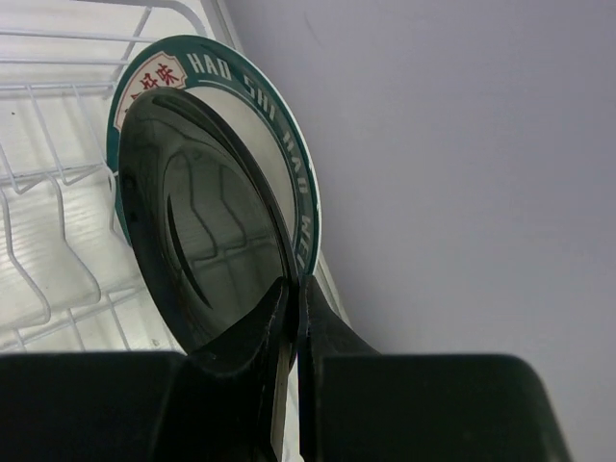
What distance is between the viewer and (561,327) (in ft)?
1.176

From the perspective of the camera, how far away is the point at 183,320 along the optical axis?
221 millimetres

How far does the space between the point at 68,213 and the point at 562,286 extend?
0.429 meters

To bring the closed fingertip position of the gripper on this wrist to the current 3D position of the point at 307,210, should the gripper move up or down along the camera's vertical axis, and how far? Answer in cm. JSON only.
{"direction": "up", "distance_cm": 3.2}

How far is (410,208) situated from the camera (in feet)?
1.361

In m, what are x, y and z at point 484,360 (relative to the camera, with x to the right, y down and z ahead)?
(0.016, 0.011, 0.034)

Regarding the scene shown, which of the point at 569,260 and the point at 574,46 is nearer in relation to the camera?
the point at 574,46

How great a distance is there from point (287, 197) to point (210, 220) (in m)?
0.051

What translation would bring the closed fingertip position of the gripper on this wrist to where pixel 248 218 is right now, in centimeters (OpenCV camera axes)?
(-2.4, -2.6, 3.5)

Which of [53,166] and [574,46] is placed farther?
[53,166]

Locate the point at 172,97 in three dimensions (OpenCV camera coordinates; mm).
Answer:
(-63, -62, 172)

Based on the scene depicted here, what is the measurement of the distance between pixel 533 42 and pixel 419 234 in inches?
8.07

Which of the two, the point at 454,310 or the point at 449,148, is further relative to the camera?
the point at 454,310

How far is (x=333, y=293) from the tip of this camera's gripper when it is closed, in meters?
0.363

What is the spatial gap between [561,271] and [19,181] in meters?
0.453

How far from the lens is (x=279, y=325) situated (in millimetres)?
96

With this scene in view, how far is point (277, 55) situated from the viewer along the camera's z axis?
1.455ft

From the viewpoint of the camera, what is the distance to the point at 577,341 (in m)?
0.354

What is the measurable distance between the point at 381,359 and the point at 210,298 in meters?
0.192

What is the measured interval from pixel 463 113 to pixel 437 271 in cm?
17.4

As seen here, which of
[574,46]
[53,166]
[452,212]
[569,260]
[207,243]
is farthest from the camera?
[452,212]

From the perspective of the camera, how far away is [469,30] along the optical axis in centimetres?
30.9

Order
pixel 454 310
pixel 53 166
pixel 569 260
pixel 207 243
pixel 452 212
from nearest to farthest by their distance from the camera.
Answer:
1. pixel 207 243
2. pixel 53 166
3. pixel 569 260
4. pixel 452 212
5. pixel 454 310

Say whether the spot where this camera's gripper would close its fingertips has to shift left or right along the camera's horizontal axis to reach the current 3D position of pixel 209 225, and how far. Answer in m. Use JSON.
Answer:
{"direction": "left", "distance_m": 0.048}

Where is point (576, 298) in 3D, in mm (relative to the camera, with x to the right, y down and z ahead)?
(240, 59, 339)

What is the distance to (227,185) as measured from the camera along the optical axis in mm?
185

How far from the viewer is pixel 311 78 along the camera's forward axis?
42.8 centimetres
